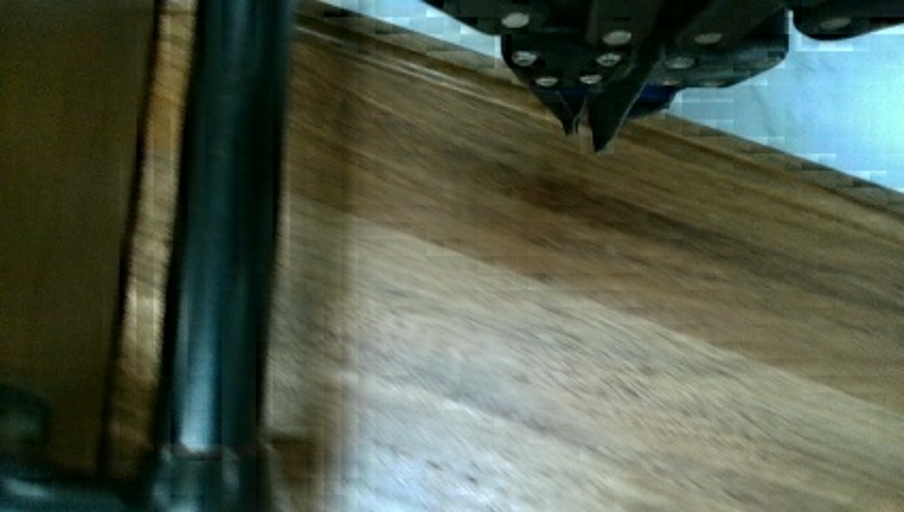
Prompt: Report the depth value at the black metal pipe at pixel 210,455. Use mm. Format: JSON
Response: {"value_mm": 125}

